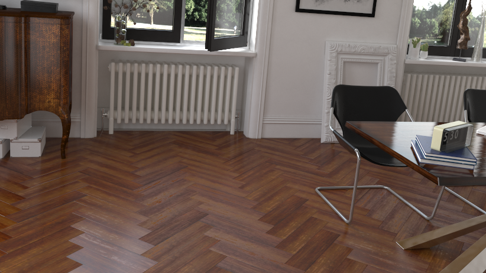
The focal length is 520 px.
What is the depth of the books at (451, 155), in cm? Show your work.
Edges: (419, 147), (473, 155)
Actual span ≈ 29.4 cm
Span in pixels = √((473 − 419)² + (155 − 147)²) = 55 px
Depth = focal length × actual span ÷ span in pixels = 520 × 29.4 ÷ 55 = 278.0 cm
